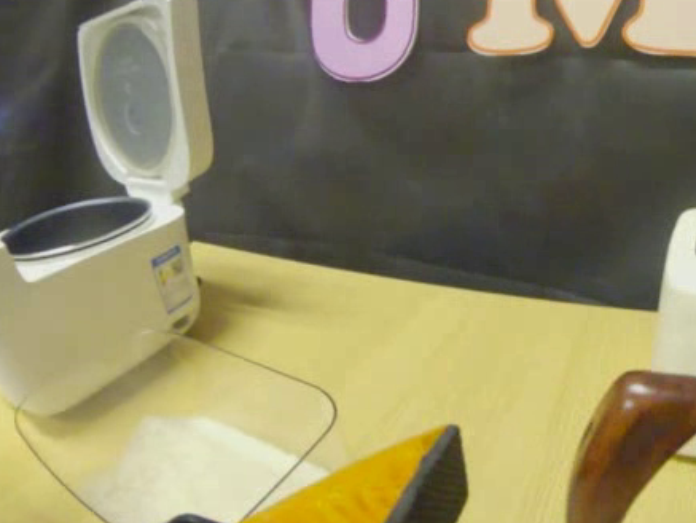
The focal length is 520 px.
Looking at the bench seen at (486,351) and the wooden spoon seen at (609,514), the camera sits closer to the wooden spoon.
Looking at the spot at (594,241) and the spot at (650,329), the camera sits closer to the spot at (650,329).
Looking at the spot at (426,204) and the spot at (207,327), the camera sits closer to the spot at (207,327).
Looking at the spot at (666,322) and the spot at (647,444), the camera sits closer to the spot at (647,444).
The camera is separated from the spot at (300,139) by 876 mm.
The wooden spoon seen at (609,514) and the spot at (207,327) sit about 566 mm from each other.
